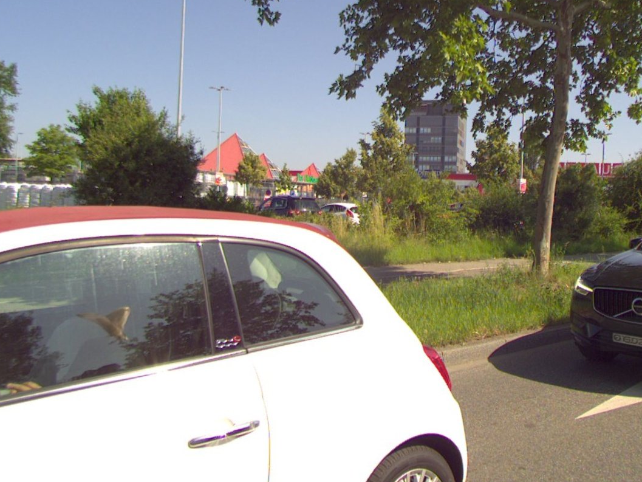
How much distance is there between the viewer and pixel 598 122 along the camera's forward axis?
38.0 feet

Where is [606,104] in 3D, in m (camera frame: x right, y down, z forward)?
(5.74, -2.63, 11.66)

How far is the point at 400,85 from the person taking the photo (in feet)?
37.4

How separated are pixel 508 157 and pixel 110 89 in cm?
2226

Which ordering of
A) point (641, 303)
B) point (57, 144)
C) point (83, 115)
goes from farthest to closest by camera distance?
point (57, 144), point (83, 115), point (641, 303)

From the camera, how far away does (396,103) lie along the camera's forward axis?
37.6ft

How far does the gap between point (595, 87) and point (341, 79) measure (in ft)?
20.2

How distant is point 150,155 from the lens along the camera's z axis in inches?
557

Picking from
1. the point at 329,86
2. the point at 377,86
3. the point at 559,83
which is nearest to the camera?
the point at 329,86

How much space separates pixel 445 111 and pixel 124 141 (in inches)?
298

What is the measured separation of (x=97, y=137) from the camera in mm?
14390

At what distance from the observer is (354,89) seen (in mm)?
8482

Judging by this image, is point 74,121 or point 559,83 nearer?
point 559,83

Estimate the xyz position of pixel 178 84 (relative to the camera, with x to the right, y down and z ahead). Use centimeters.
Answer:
(-770, -818, 3295)

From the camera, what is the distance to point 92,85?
33954mm

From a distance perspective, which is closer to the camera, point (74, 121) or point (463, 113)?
point (463, 113)

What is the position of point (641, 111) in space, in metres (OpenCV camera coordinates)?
(6.48, -2.51, 11.68)

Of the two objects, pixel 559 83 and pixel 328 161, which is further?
pixel 328 161

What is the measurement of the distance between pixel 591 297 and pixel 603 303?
0.36ft

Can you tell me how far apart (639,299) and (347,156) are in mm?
42934

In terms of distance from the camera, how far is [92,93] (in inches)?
1336

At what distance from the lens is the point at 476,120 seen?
13.8 meters

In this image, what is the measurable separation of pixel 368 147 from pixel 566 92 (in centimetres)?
1916
